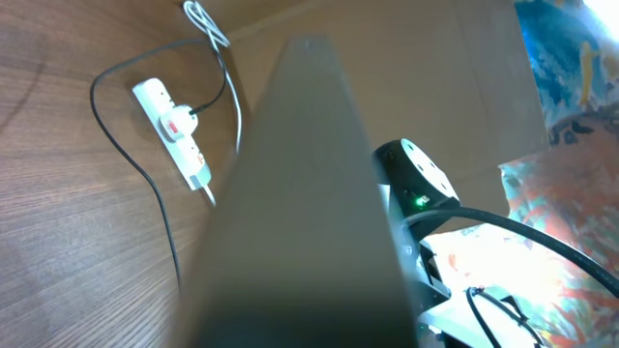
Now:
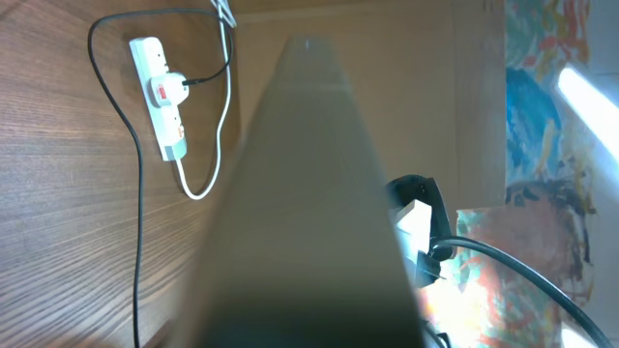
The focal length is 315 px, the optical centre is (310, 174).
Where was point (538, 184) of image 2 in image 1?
[587, 114]
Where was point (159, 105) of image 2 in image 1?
[173, 140]
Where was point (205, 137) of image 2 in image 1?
[222, 158]
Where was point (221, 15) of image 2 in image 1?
[212, 39]
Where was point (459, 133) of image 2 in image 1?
[480, 86]
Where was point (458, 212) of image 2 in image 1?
[501, 166]
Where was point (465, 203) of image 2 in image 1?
[505, 156]
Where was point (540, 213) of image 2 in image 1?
[597, 145]
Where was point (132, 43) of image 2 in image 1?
[134, 89]
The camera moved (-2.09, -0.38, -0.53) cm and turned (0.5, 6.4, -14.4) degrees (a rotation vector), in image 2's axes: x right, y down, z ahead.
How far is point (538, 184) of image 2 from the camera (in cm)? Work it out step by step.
In image 1: (587, 114)
Lens distortion: small
Corrected for the turn = (587, 114) rotated by (-0.5, -6.4, 14.4) degrees = (535, 182)
Parallax in x = 535 - 538 = -3 px, too small to triangulate
Depth ≈ 227.8 cm
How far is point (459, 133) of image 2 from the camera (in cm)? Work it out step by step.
In image 1: (480, 86)
Lens distortion: small
Corrected for the turn = (480, 86) rotated by (-0.5, -6.4, 14.4) degrees = (452, 132)
Parallax in x = 452 - 459 = -7 px, too small to triangulate
Depth ≈ 91.2 cm
